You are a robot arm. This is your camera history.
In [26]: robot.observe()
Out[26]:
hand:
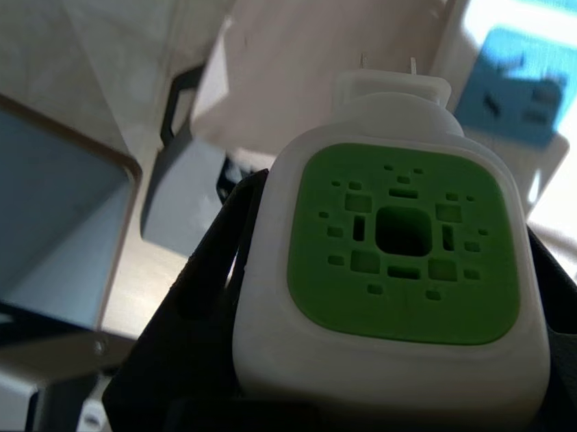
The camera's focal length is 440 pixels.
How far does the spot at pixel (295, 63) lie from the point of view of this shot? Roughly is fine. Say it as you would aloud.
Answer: twenty-one centimetres
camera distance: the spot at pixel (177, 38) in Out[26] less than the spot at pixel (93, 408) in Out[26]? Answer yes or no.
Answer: no
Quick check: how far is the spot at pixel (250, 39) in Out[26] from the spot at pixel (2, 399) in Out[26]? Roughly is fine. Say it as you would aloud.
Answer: thirty centimetres
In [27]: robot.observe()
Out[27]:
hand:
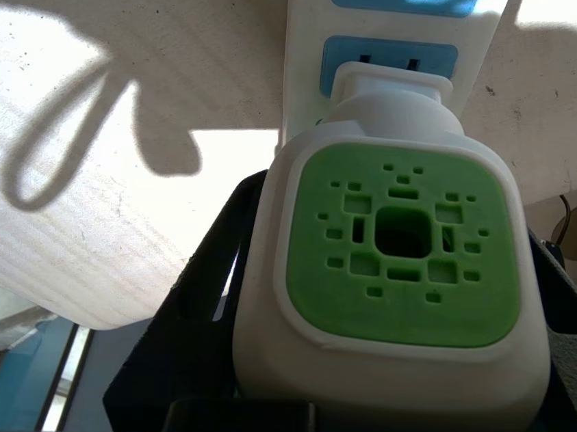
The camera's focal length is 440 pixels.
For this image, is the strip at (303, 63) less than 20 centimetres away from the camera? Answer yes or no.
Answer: yes
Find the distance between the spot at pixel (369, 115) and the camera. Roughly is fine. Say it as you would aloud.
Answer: ten centimetres
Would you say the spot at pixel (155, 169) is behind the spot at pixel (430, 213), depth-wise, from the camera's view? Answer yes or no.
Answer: yes
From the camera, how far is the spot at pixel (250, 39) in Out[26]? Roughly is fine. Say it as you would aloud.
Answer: twenty-one centimetres
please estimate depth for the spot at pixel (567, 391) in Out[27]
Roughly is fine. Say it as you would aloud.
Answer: seven centimetres
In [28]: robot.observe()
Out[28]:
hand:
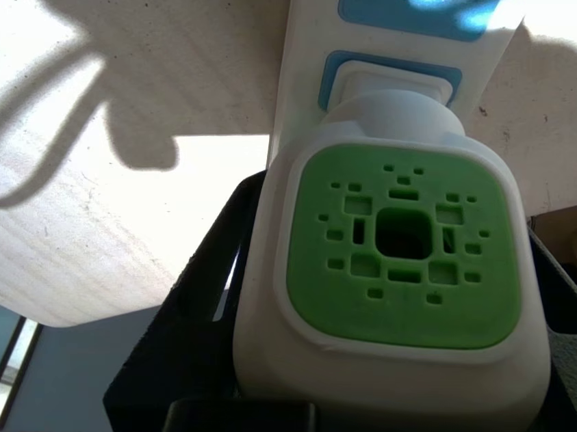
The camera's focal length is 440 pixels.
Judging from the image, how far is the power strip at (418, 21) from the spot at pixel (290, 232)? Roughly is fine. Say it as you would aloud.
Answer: eight centimetres
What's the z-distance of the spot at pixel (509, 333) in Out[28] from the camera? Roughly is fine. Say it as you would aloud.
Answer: seven centimetres
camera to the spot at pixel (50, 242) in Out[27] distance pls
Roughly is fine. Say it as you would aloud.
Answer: twenty-seven centimetres
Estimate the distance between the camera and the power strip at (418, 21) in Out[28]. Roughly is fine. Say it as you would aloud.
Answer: twelve centimetres
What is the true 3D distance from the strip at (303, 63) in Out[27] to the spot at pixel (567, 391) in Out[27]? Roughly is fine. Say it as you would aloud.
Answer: twelve centimetres
